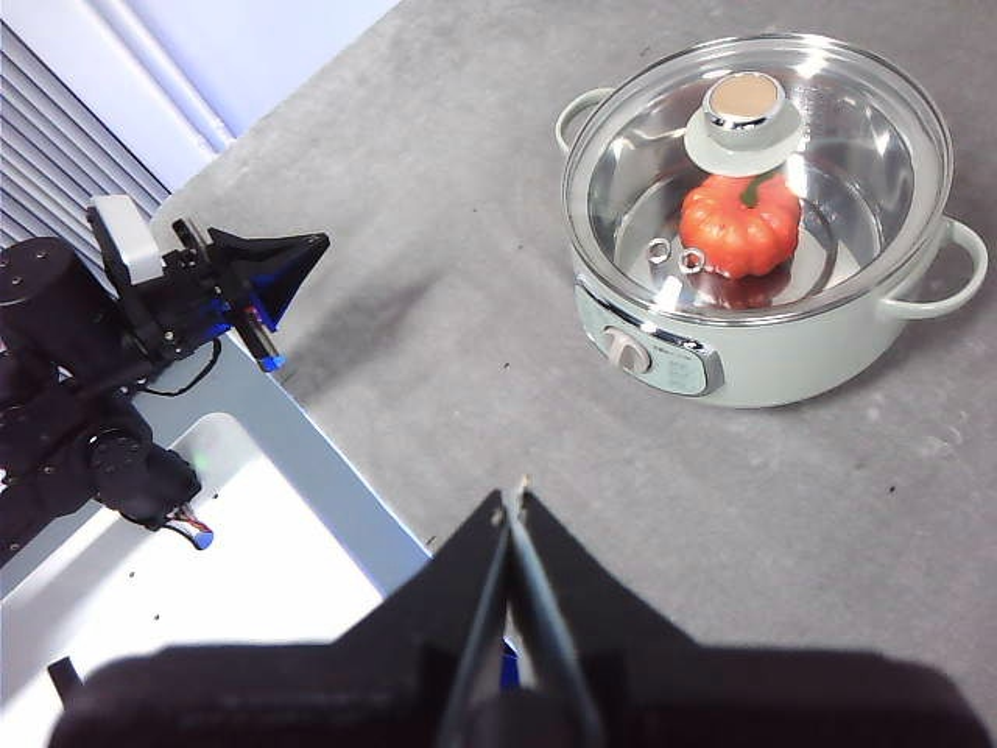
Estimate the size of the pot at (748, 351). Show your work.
Real size ≈ 26.2 cm
Edges: (706, 43), (819, 394)
Apparent size = sqrt((819 - 706)^2 + (394 - 43)^2) = 369 px
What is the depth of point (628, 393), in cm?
55.5
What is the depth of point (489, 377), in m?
0.593
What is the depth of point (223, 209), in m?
0.778
